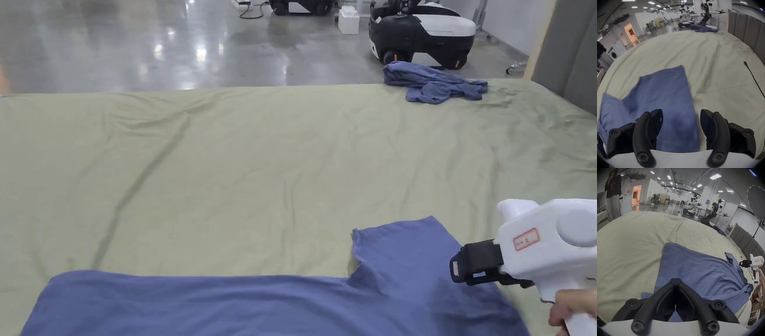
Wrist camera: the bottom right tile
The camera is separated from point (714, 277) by 23.0 cm.
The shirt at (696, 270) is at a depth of 23.6 cm.
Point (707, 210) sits 284.8 cm from the camera.
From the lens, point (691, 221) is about 80.9 cm away.
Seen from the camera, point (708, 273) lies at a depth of 23.9 cm.
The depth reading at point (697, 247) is 36.1 cm.
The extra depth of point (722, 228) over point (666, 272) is 226.4 cm.
